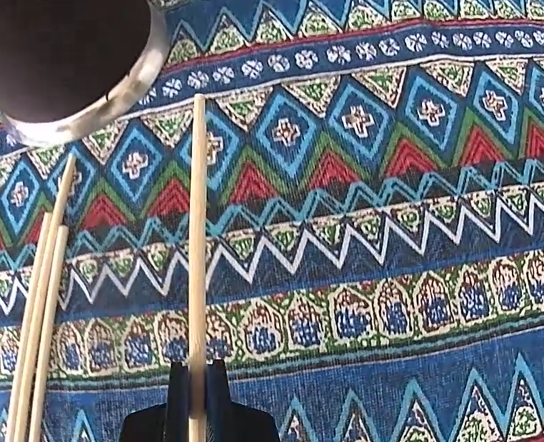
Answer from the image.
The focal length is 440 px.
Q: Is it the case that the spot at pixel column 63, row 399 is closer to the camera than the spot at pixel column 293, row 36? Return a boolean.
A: True
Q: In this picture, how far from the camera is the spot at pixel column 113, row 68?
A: 20.8 cm
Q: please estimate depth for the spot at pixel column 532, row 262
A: 17.4 cm
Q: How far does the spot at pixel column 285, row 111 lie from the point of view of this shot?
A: 21.1 cm
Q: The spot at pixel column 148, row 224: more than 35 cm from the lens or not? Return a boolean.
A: False
